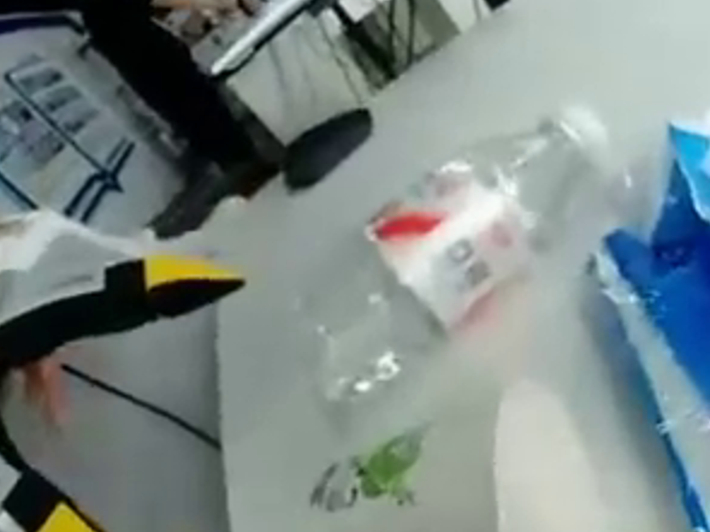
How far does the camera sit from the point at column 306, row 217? Its depth is about 42.1 centimetres.
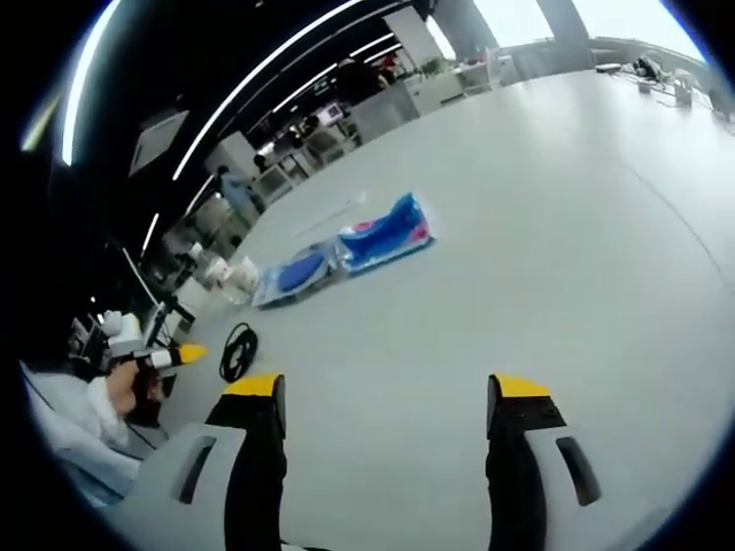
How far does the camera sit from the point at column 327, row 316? Its depth is about 30.3 centimetres.
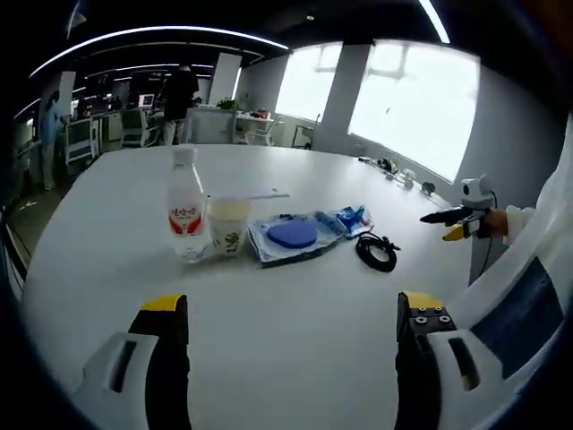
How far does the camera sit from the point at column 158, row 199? Its depth is about 37.7 centimetres.
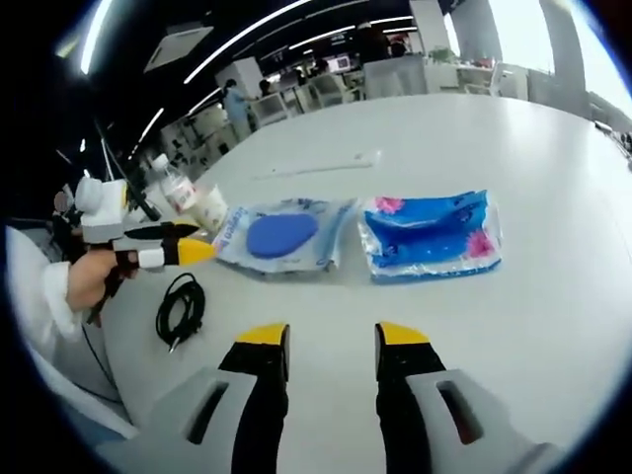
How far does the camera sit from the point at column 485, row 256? Its depth is about 15.4 centimetres.
